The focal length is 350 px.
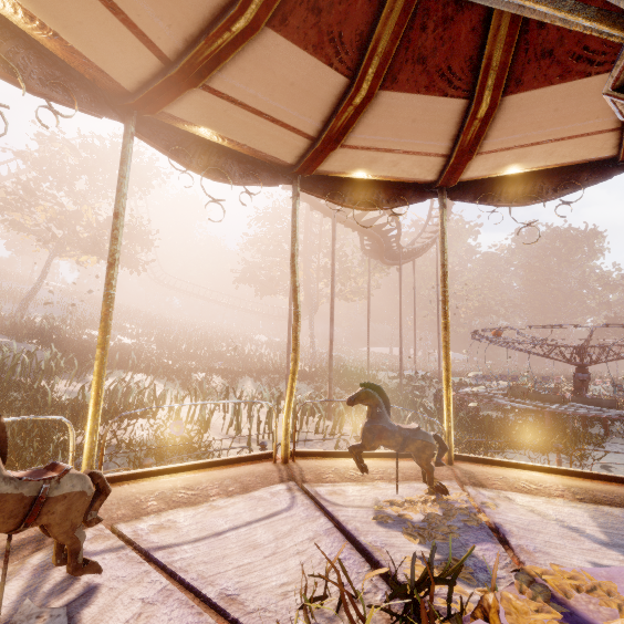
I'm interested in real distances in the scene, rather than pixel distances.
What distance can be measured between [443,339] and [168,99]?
384 centimetres

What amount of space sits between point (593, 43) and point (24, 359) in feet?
55.3

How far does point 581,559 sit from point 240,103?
4.31 m

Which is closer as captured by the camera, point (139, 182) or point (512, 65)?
point (512, 65)

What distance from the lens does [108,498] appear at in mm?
2850

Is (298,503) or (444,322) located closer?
(298,503)

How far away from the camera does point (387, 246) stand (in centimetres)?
2029

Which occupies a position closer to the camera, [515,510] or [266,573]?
[266,573]

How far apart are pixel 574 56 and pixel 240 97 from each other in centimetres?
264

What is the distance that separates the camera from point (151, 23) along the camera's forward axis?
7.49 feet

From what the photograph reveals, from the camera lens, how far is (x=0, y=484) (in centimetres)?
159

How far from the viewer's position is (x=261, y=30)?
2.39 meters

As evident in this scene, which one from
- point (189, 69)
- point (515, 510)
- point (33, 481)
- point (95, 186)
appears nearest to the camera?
point (33, 481)

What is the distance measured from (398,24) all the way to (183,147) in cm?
237

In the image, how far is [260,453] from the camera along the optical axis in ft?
13.3

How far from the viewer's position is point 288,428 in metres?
4.00

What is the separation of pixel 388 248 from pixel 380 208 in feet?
55.6

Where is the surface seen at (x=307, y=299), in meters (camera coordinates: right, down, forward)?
(-0.58, -1.38, 36.54)

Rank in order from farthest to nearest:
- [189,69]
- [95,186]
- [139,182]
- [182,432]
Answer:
[139,182]
[95,186]
[182,432]
[189,69]

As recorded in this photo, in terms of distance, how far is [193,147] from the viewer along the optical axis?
12.5 feet

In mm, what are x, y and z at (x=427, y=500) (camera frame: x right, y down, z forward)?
(1034, 1691, 3283)

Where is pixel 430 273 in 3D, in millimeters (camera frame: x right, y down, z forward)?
(25497, -8369, 76855)

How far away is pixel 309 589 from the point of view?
6.72 ft
